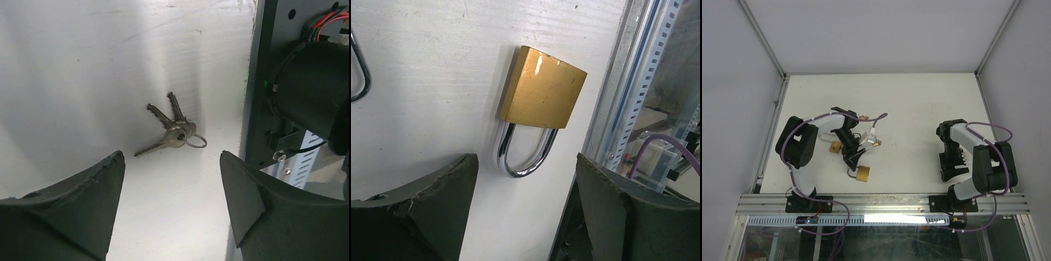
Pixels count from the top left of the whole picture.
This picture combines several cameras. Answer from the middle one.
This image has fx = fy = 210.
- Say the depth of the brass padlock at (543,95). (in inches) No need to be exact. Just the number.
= 6
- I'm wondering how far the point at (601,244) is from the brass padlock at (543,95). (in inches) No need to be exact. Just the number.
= 4
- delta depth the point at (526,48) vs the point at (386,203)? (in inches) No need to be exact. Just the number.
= 3
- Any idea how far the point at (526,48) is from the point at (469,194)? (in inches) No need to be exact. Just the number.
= 4
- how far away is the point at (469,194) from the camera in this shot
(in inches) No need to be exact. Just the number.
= 5
